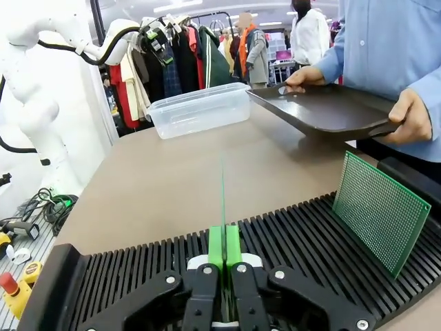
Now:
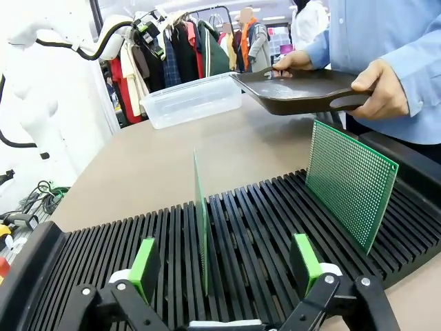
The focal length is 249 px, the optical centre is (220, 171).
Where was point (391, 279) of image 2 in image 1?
[414, 300]
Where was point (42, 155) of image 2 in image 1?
[42, 161]
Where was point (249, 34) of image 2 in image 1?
[248, 40]
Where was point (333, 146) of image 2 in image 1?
[366, 179]
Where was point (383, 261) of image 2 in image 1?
[409, 285]
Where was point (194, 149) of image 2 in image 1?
[208, 164]
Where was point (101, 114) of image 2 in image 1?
[99, 118]
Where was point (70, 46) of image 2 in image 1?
[74, 49]
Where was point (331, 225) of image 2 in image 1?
[361, 252]
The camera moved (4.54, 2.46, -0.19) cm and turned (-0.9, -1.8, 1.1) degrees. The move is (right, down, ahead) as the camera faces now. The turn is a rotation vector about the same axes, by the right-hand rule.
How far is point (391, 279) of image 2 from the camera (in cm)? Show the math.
Match in image 1: (414, 300)
Lens distortion: too large to triangulate
Estimated depth ≈ 14.2 cm
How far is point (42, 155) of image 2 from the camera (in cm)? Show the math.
Match in image 1: (42, 161)
Lens distortion: too large to triangulate
Estimated depth ≈ 75.9 cm
